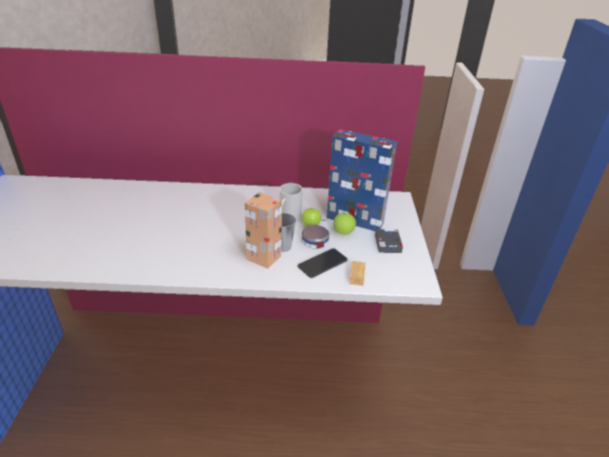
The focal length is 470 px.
Ranking point 309,65 and the box at 264,229 by depth, the farther comes out as point 309,65.
Ranking point 351,281 and point 596,390 by depth, the farther comes out as point 596,390.
Ranking the block at 357,273 and point 288,185 by depth, the farther comes out as point 288,185.
Ranking point 225,247 and point 80,367 by depth, the farther comes out as point 80,367.
